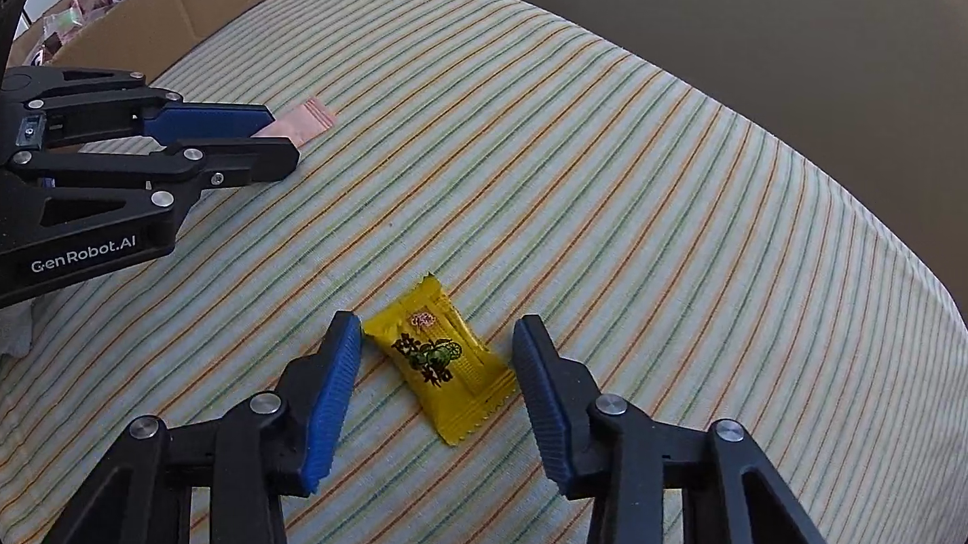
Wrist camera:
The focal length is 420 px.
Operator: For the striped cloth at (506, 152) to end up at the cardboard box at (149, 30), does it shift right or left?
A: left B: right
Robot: A
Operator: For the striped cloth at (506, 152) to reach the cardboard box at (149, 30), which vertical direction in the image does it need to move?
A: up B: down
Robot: A
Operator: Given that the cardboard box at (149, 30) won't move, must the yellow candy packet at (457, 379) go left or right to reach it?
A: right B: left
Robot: B
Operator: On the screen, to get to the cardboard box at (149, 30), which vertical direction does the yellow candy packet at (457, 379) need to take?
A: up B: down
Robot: A
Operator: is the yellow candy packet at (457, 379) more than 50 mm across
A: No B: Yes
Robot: A
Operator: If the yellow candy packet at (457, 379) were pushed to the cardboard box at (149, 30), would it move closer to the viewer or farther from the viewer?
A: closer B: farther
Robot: B
